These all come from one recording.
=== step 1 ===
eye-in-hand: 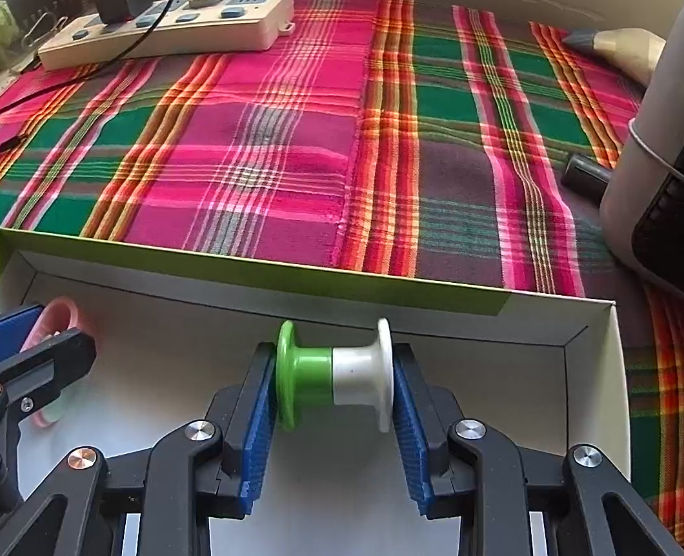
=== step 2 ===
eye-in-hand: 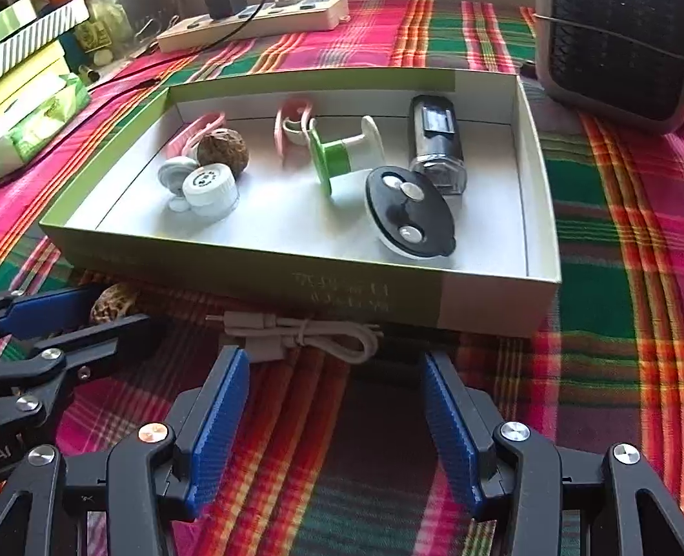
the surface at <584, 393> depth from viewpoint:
11.9 cm
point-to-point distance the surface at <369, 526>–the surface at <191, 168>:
18.9 cm
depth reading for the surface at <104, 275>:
18.7 cm
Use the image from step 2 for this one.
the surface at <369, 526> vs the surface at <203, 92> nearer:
the surface at <369, 526>
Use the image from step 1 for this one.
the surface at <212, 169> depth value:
18.3 cm
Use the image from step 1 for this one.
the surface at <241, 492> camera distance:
6.9 cm
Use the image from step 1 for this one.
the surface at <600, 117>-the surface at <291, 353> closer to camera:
the surface at <291, 353>
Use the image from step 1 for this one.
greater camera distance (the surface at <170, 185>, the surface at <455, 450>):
the surface at <170, 185>
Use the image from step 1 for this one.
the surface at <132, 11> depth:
24.8 cm
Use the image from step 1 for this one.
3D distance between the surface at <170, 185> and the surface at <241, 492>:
15.5 cm
